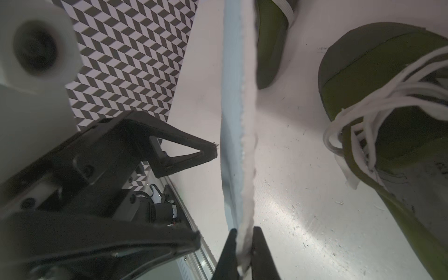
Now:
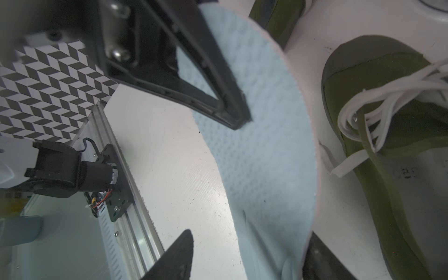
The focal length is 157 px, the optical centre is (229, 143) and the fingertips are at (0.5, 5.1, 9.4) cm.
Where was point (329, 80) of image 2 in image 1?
[325, 87]
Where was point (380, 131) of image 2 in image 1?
[368, 149]
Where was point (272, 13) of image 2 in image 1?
[259, 42]
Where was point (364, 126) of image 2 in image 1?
[351, 144]
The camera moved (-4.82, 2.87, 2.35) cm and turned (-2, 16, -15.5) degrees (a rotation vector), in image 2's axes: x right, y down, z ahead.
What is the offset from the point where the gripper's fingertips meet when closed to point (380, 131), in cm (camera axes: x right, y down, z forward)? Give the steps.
Same point in image 1: (368, 149)
Lens distortion: small
With the camera's turn undone = (368, 149) rotated by (2, -16, 15.5) degrees = (299, 168)
Shift in x = 299 − 380 = -81 px
Pixels from centre = 299 − 229 = 70 px
Depth = (focal length × move right − pixels from centre × move ahead) / shift = (157 × (-4.82) − 70 × 2.35) / (-81) = (-756.74 − 164.5) / (-81) = -921.24 / (-81) = 11.4 cm
Right of the camera = (x − centre x) × depth / focal length = (380 − 229) × 11.4 / 157 = 11.0 cm
Down from the camera = (y − centre y) × depth / focal length = (131 − 143) × 11.4 / 157 = -0.9 cm
From the fingertips = (right, down, depth) − fingertips = (11.0, -0.9, 11.4) − (0.5, 5.1, 9.4) = (10.5, -6.0, 2.0) cm
Between the fingers? no
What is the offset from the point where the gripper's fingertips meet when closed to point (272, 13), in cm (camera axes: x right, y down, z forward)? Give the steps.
Same point in image 1: (259, 42)
Lens distortion: small
With the camera's turn undone = (259, 42) rotated by (2, -16, 15.5) degrees = (242, 44)
Shift in y = 44 − 13 = 31 px
Pixels from centre = 44 − 143 = -99 px
Depth = (focal length × move down − pixels from centre × move ahead) / shift = (157 × 2.87 − (-99) × 2.35) / 31 = (450.59 − (-232.65)) / 31 = 683.24 / 31 = 22.0 cm
Right of the camera ≈ 6.1 cm
Down from the camera ≈ -17.0 cm
From the fingertips = (right, down, depth) − fingertips = (6.1, -17.0, 22.0) − (0.5, 5.1, 9.4) = (5.6, -22.1, 12.6) cm
Between the fingers? no
